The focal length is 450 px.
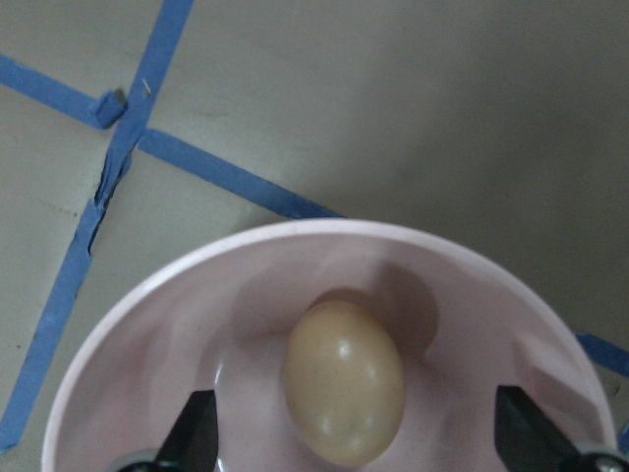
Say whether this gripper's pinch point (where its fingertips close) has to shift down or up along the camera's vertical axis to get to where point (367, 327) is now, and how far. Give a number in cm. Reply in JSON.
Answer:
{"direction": "up", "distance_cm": 2.7}

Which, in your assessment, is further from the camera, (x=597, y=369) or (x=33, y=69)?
(x=597, y=369)

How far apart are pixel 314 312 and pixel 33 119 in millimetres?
126

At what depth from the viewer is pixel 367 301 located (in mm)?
170

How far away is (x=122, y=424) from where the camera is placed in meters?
0.145

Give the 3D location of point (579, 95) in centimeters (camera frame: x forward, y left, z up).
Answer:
(16.8, -9.7, 5.2)

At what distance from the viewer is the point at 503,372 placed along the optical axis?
0.150 meters

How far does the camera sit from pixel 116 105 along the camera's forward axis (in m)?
0.165

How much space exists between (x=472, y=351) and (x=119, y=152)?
5.80 inches

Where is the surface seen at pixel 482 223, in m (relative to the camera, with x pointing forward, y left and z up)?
(0.176, -0.063, 0.004)

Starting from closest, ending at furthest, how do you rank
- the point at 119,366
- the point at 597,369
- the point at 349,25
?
the point at 119,366 → the point at 349,25 → the point at 597,369

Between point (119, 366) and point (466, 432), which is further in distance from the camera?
point (466, 432)

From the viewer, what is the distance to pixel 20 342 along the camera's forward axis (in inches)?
7.18

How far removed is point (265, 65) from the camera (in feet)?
0.542

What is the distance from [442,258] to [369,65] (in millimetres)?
75

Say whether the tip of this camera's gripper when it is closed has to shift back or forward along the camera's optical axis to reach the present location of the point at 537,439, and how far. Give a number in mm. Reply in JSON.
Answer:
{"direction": "back", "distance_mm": 44}

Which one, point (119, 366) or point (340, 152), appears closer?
point (119, 366)

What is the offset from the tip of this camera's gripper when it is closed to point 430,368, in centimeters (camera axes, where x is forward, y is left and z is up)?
(1.3, -3.1, 0.8)

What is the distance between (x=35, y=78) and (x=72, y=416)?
121 mm

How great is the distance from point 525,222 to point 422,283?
52 millimetres

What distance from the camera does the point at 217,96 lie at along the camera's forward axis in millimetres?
167

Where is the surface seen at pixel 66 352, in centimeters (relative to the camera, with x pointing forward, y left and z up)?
(18.4, 10.2, -4.8)

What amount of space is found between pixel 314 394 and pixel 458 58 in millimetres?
129

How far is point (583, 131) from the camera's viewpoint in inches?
6.70

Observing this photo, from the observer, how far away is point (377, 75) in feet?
0.545

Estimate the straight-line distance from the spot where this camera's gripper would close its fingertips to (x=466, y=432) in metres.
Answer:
0.044

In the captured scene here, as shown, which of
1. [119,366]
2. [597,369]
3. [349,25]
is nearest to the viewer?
[119,366]
